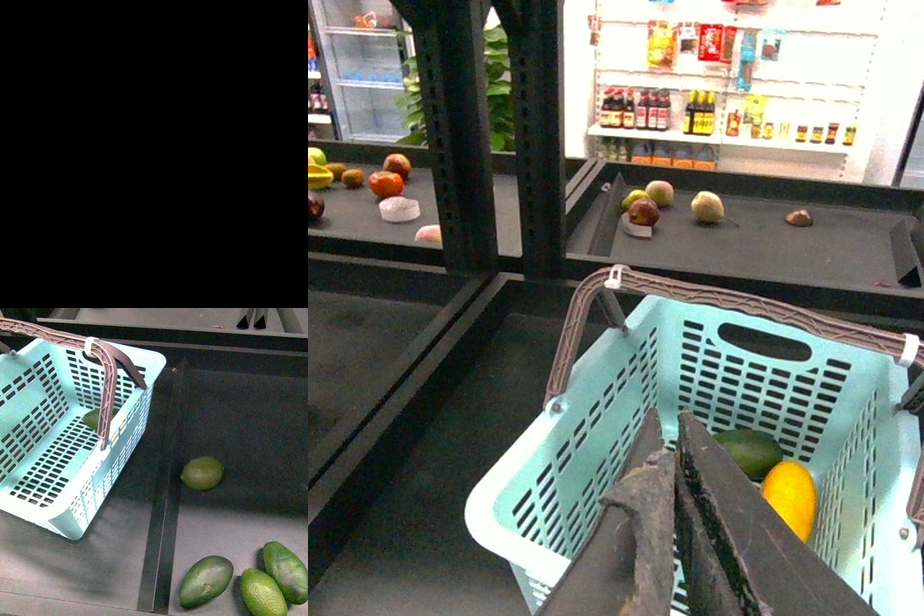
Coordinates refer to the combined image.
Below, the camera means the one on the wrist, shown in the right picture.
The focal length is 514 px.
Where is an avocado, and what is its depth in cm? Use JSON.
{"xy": [751, 449], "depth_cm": 59.3}
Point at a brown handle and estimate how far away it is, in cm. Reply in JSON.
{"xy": [752, 307], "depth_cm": 37.0}
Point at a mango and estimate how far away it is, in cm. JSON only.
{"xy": [789, 496], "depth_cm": 52.9}
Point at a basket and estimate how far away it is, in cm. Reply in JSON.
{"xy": [599, 425], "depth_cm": 50.4}
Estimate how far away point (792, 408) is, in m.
0.608
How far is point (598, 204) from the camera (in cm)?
148.1
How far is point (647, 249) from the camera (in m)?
1.211
